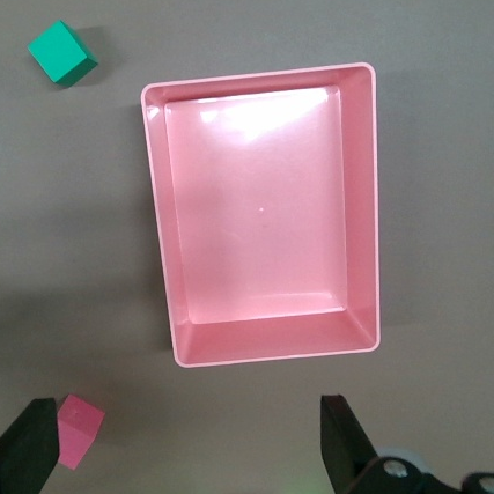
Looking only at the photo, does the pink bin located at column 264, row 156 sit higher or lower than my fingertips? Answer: higher
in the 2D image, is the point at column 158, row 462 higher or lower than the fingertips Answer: lower
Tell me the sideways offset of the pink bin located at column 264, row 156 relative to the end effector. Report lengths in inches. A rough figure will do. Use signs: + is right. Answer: +3
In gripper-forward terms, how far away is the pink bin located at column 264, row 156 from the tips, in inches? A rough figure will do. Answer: 17
